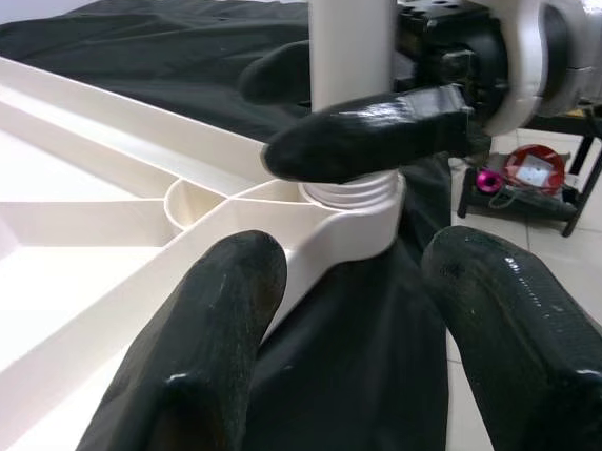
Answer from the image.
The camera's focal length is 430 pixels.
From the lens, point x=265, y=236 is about 100 mm away.
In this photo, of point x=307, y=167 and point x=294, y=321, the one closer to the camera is point x=307, y=167.
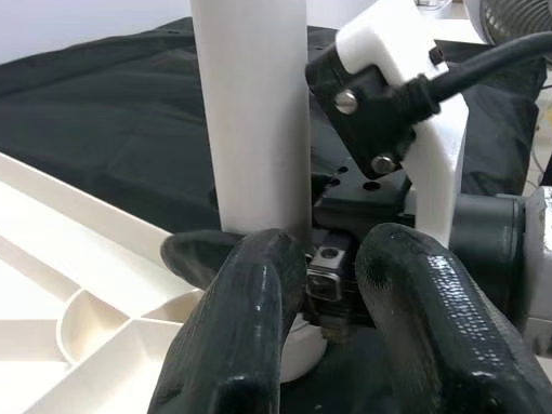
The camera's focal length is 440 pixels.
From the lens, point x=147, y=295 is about 221 mm away.
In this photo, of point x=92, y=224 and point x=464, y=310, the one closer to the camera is point x=464, y=310.
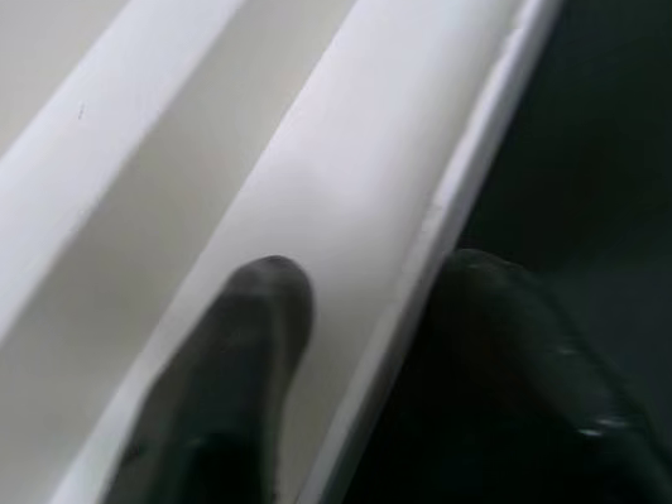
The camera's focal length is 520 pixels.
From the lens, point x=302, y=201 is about 127 mm away.
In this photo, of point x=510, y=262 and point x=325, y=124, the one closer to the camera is point x=510, y=262.
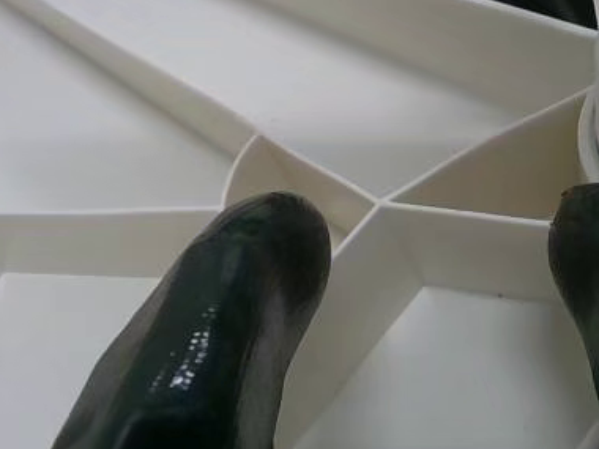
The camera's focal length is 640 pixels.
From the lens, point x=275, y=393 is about 81 mm away.
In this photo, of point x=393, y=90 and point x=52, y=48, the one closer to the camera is point x=393, y=90.
